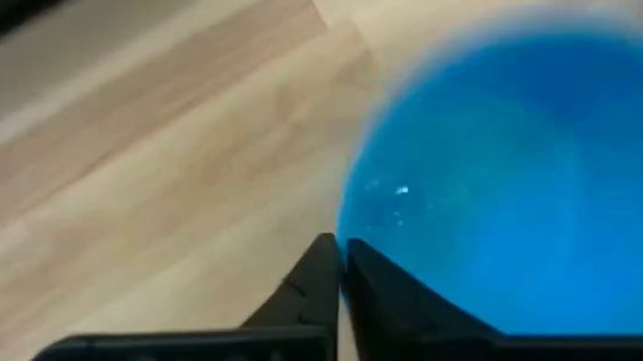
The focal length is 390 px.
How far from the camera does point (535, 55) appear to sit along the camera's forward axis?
12.9 cm

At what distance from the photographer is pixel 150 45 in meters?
0.142

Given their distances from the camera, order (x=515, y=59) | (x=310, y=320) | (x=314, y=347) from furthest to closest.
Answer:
(x=515, y=59), (x=310, y=320), (x=314, y=347)

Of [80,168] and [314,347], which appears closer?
[314,347]

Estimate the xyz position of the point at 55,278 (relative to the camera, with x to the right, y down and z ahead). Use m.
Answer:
(-0.102, 0.038, 0.143)

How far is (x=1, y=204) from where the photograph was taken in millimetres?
139

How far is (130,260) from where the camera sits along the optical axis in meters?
0.147

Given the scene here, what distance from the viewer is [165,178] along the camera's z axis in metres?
0.146

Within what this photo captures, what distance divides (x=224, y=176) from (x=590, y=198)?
137 millimetres

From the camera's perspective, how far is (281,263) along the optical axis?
0.508 ft

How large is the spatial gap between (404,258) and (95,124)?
0.125 meters

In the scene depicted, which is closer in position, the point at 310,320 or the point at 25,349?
the point at 310,320

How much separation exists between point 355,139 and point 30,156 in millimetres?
123

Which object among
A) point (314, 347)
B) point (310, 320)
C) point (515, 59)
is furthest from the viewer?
point (515, 59)

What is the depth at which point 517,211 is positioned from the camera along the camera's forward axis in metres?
0.148

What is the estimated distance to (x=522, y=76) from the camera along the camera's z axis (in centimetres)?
13.4

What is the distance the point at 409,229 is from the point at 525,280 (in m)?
0.049

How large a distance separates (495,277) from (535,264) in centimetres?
1.6

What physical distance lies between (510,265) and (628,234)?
0.132 feet

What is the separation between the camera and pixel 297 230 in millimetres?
155

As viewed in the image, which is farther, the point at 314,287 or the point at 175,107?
the point at 175,107

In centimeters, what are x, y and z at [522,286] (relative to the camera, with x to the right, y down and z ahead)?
(7.5, 4.0, 14.5)

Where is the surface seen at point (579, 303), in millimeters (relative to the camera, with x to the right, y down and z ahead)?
(92, 44, 138)
